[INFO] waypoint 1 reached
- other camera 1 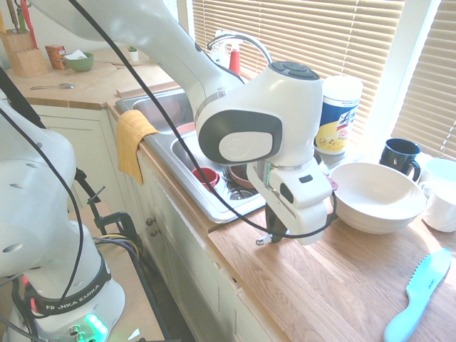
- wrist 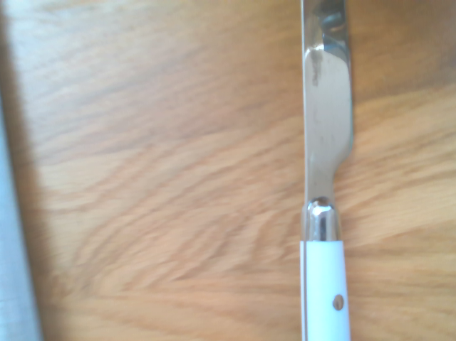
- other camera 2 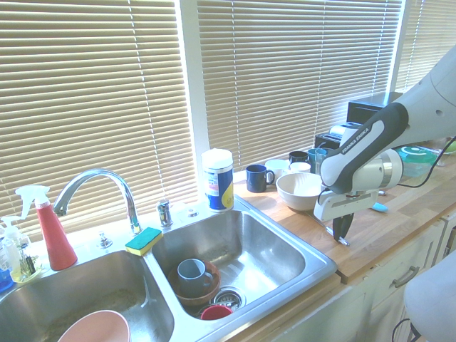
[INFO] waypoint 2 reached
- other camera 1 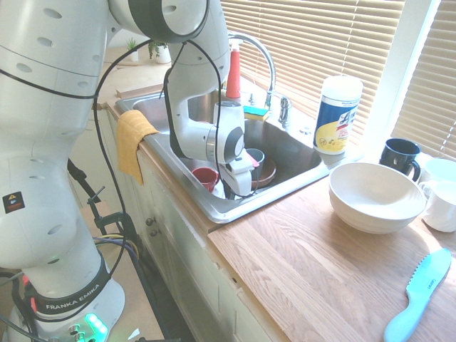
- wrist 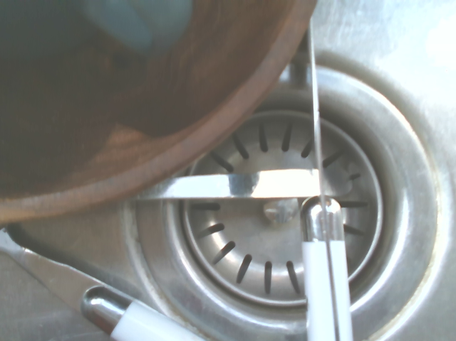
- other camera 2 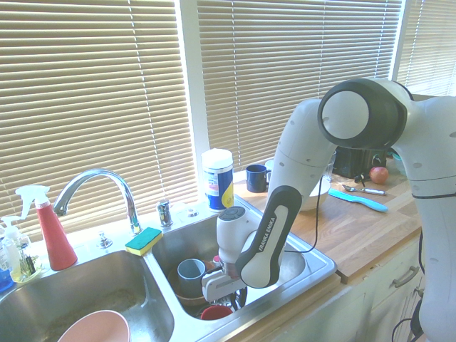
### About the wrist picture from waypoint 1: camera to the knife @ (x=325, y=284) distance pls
0.158 m.

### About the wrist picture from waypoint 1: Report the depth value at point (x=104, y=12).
0.175 m.

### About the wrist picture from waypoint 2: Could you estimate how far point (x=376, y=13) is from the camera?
0.174 m.

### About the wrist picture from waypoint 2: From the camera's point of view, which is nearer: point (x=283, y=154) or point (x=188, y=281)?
Point (x=188, y=281).

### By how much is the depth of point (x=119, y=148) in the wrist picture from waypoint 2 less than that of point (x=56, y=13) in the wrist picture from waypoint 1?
0.040 m.

